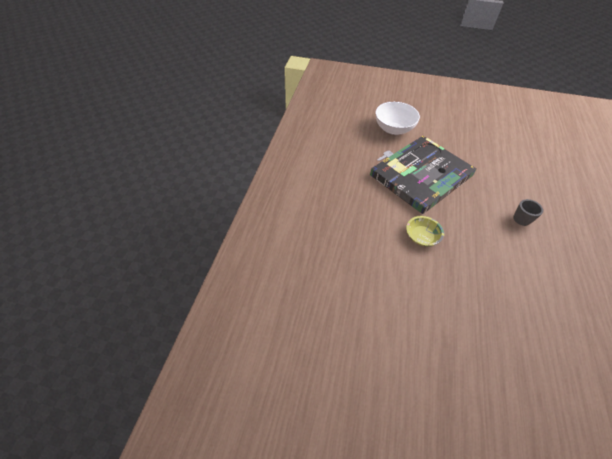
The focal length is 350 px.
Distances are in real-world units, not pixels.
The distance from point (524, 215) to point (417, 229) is 21.9 cm.
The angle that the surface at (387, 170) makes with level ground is 0 deg.
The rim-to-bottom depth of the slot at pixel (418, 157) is 0.4 cm.
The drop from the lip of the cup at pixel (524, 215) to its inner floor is 3.5 cm.
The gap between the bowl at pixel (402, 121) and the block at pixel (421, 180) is 2.9 cm.
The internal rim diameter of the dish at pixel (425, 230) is 6.6 cm.
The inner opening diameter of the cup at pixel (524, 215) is 3.8 cm.
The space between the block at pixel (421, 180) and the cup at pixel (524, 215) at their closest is 12.3 cm.
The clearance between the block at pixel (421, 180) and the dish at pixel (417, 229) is 2.0 cm.
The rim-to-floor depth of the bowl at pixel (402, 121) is 4.4 cm.
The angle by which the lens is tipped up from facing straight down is 37 deg.
